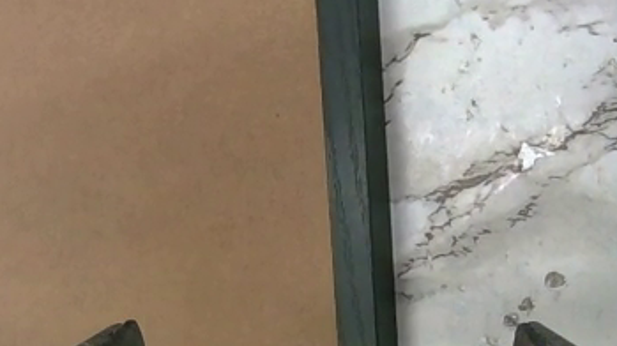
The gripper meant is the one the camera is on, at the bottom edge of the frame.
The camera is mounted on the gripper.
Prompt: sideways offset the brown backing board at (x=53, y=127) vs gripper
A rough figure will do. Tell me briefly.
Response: It comes to 12 cm left.

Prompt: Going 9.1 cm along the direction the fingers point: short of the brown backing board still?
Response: Yes.

